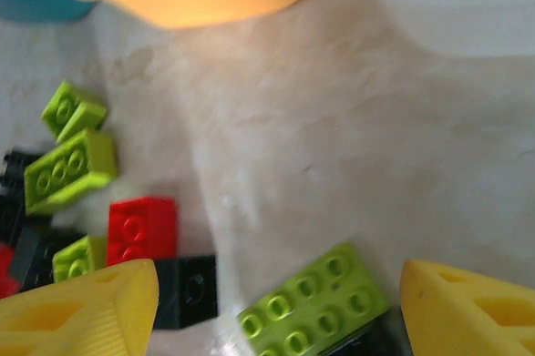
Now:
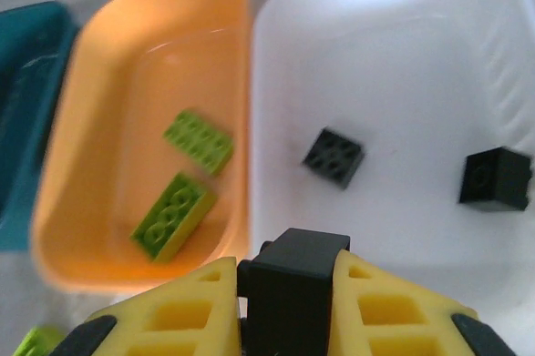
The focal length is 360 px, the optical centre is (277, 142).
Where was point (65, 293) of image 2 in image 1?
[100, 64]
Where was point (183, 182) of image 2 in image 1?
out of view
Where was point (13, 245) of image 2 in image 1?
[45, 0]
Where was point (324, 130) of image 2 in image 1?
out of view
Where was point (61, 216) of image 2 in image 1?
out of view
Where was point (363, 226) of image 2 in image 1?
out of view
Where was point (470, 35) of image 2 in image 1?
out of view
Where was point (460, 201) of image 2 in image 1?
out of view
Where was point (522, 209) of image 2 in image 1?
out of view
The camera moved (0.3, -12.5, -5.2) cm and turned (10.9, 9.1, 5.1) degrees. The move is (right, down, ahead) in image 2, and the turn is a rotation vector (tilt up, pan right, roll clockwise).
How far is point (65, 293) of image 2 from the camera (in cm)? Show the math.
Match in image 1: (100, 64)
Lens distortion: small
Without the rotation = (100, 64) rotated by (-10.9, -9.1, -5.1) degrees = (23, 149)
Disparity in y = 149 − 293 = -144 px
Pixels from centre = 149 − 142 = 7 px
Depth = (focal length × move down − pixels from centre × move ahead) ÷ disparity = (360 × (-12.5) − 7 × (-5.2)) ÷ (-144) = (-4500 − (-36.4)) ÷ (-144) = -4463.6 ÷ (-144) = 31.0 cm
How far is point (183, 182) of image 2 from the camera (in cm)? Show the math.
Match in image 1: out of view, so can't triangulate
Depth by eye ≈ 27.5 cm
